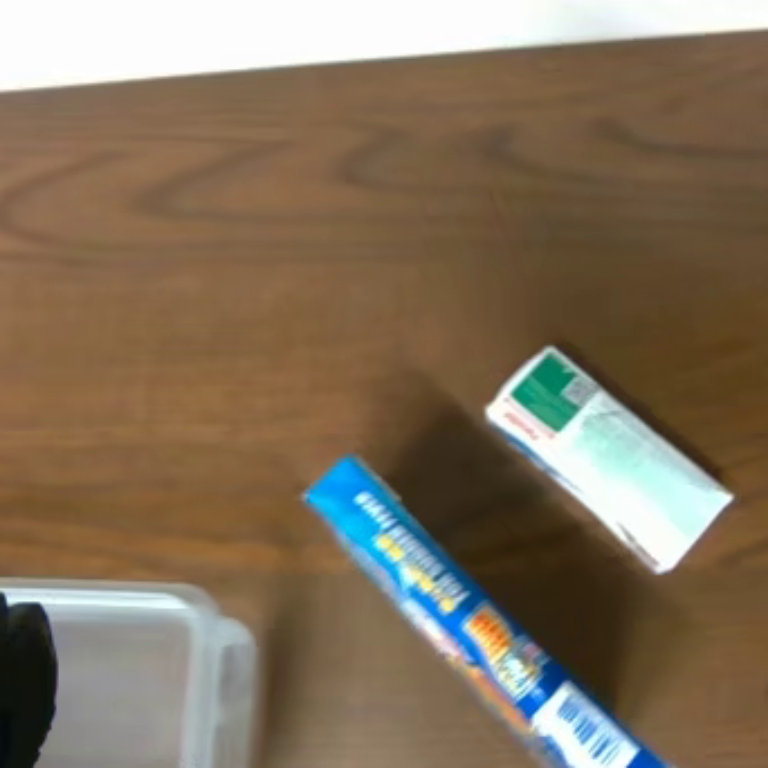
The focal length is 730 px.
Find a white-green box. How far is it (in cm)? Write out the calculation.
Pixel: (611, 456)
Edge pixels: (517, 373), (698, 537)
Size in the image = √((698 - 517)² + (537 - 373)²) = 244 px
Real size ≈ 12.0 cm
Depth = focal length × real size / size in the image = 730 × 12.0 / 244 = 35.9 cm
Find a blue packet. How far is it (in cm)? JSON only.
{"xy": [472, 629], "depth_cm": 27.2}
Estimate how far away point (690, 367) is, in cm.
40.4
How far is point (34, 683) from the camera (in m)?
0.091
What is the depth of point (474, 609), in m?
0.275
